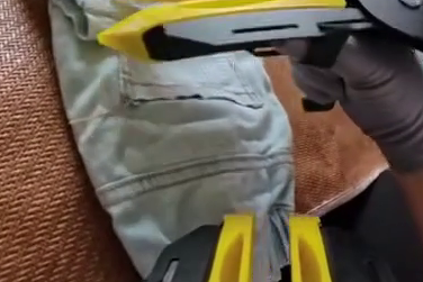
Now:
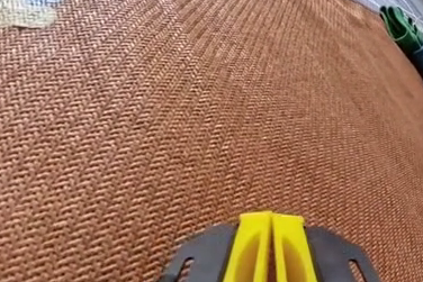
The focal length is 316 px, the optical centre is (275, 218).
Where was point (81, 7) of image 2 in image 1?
out of view
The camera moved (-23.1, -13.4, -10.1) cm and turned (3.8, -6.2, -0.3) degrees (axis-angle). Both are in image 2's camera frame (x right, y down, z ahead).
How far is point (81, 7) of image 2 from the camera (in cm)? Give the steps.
Same point in image 1: out of view, so can't triangulate
Depth by eye ≈ 19.1 cm
